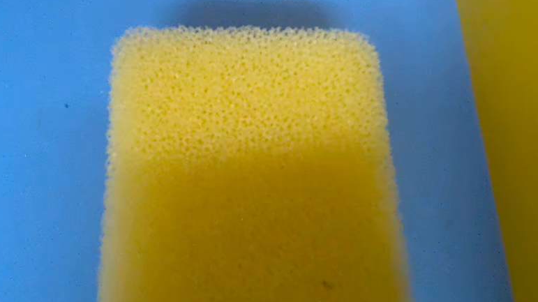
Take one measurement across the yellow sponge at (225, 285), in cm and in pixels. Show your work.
Actual size ≈ 6.8 cm
Endpoints: (100, 285), (407, 285)
Size in pixels = 407 - 100 = 307 px
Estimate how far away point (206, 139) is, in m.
0.112
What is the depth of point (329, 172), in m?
0.114
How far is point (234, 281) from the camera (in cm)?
10.2
